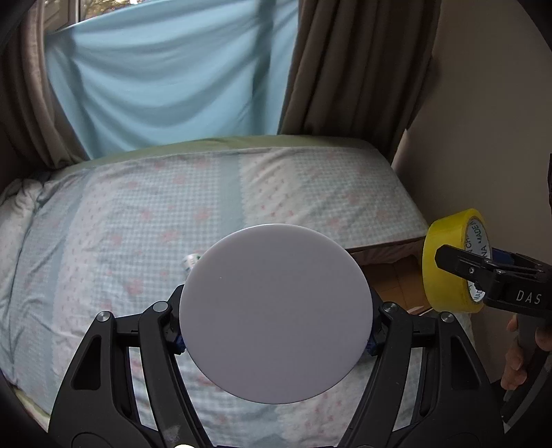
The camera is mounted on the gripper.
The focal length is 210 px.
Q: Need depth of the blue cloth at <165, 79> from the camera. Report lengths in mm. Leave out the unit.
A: 701
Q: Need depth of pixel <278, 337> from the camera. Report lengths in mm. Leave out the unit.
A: 61
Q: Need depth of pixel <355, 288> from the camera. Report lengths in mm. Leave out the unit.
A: 69
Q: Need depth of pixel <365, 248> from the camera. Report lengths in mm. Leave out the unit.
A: 408
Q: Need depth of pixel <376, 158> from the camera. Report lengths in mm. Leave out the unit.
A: 764
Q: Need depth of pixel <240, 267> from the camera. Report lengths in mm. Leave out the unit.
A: 69
